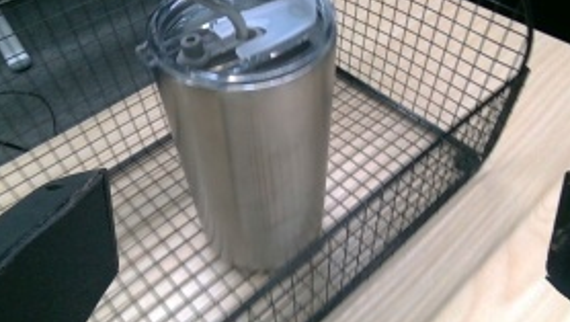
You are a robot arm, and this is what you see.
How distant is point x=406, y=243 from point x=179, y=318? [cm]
I get 16.7 cm.
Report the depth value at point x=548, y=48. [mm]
466 mm.
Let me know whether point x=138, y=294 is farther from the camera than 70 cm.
No.
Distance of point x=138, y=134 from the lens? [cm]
About 41.0 cm from the camera.
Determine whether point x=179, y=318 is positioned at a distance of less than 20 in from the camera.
Yes.
